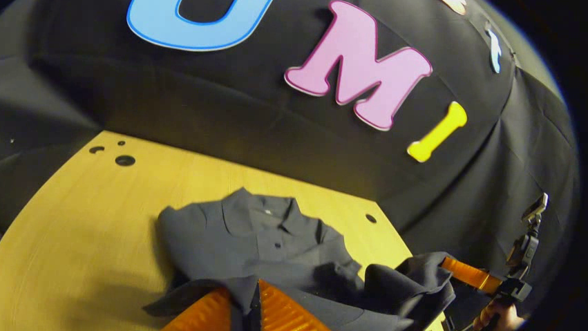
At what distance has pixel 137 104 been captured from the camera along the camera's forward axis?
0.41 meters

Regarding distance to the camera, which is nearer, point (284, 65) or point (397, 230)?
point (284, 65)

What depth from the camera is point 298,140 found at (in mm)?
595

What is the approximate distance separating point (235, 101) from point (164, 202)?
0.997 feet

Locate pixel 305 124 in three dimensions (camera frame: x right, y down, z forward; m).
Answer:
(0.031, -0.118, 0.557)

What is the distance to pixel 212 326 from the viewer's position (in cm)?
7.1

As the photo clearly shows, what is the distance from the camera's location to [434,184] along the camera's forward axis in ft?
2.54

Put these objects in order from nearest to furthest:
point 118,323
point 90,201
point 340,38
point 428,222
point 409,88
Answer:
point 118,323 → point 90,201 → point 340,38 → point 409,88 → point 428,222

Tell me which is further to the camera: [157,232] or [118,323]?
[157,232]

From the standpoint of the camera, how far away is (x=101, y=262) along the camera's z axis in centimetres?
21.8

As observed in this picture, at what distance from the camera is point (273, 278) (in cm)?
35.2

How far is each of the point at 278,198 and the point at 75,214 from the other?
1.656ft

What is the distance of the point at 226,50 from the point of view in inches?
14.78

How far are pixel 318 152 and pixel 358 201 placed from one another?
34.5cm

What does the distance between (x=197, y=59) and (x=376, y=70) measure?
404 mm

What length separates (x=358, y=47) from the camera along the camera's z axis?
0.42m

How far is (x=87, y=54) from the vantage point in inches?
10.11

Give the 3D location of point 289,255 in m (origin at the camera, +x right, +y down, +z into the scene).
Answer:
(-0.002, 0.217, 0.440)

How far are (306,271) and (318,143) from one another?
379 mm

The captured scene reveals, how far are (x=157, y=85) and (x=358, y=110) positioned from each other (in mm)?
486

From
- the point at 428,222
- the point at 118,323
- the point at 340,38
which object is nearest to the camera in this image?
the point at 118,323

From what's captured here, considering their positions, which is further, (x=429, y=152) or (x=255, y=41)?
(x=429, y=152)

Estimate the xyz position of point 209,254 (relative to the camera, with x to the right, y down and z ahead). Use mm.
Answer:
(-144, 177, 335)
